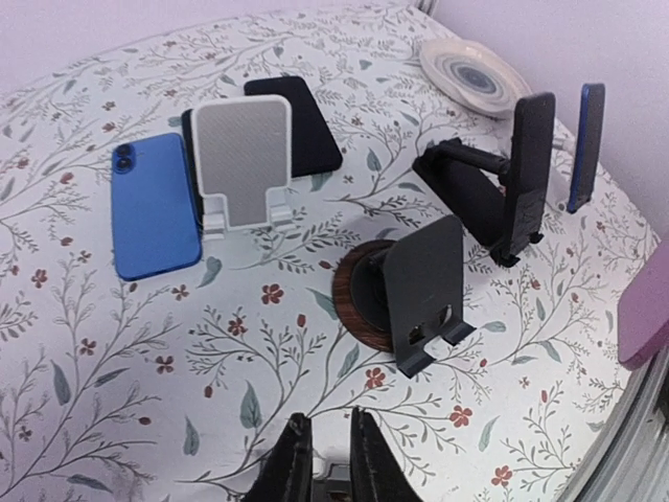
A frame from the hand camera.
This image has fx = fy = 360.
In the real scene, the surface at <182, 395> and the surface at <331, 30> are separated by 52 cm, point to point.
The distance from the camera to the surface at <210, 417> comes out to 21 cm.
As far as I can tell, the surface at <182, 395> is 21 cm from the camera.
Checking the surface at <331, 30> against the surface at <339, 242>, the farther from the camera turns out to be the surface at <331, 30>.
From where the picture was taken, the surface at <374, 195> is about 32 cm away.
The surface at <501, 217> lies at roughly 33 cm from the camera.
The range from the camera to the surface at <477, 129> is 41 cm.
